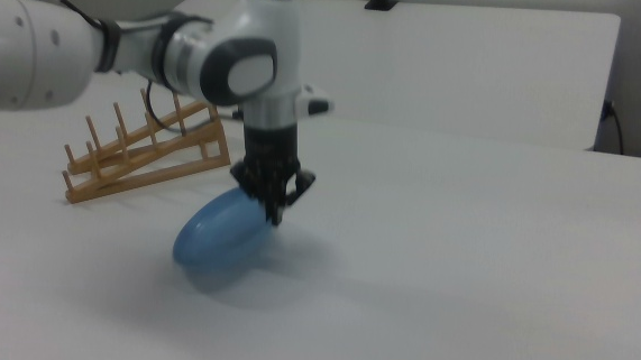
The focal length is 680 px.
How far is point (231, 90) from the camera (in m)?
0.803
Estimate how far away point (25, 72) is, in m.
0.610
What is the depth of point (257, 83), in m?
0.824
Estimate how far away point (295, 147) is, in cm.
95.0
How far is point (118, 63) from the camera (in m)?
0.825
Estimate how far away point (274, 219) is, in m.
1.003
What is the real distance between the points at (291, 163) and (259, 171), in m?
0.048
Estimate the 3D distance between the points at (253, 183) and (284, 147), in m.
0.112
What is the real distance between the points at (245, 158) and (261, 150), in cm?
5.7
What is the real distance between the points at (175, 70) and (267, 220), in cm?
29.7
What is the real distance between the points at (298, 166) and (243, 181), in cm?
8.7
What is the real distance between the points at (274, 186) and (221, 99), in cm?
20.5
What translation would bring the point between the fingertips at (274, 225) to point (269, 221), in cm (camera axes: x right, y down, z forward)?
-0.7, -0.8, -1.4
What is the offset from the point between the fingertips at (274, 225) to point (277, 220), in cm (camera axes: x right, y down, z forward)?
0.5, -1.0, -1.6
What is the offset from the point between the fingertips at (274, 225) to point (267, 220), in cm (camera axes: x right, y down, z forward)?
-1.0, -1.0, -1.4
